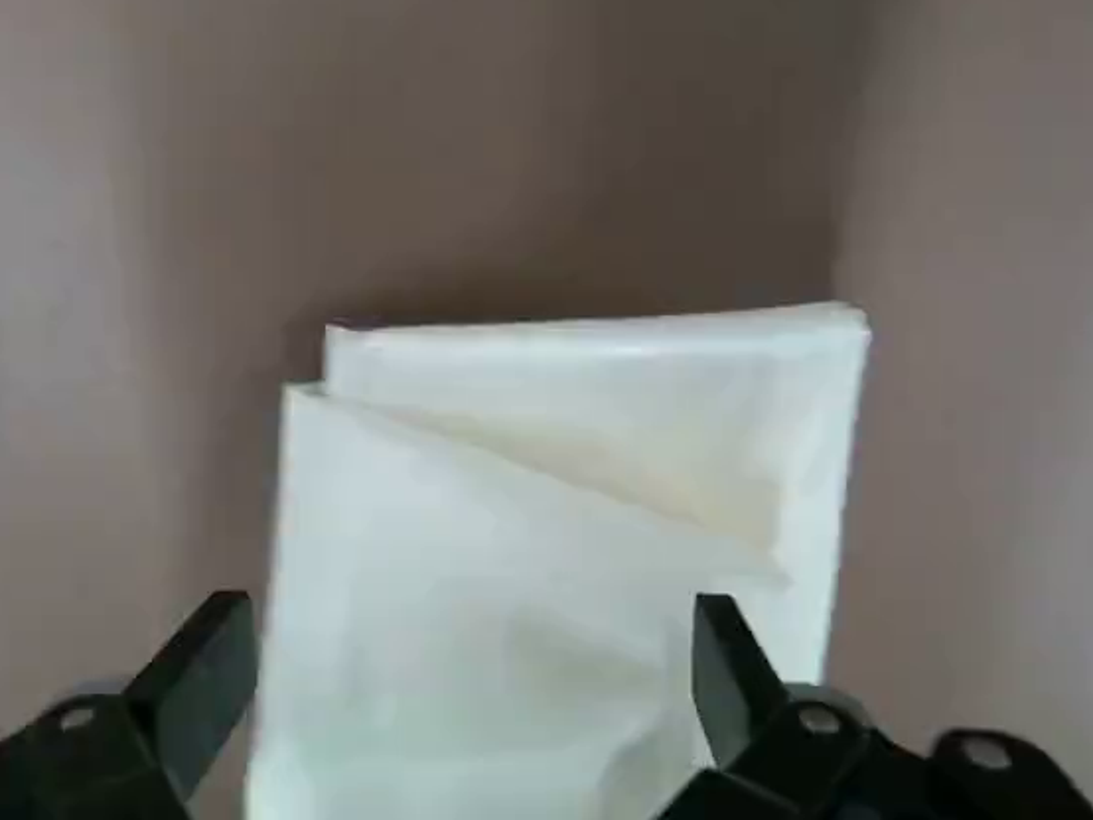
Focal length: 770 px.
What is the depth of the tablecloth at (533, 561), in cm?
21.4
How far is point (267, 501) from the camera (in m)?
0.261
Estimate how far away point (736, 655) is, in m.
0.115
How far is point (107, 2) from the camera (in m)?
0.204
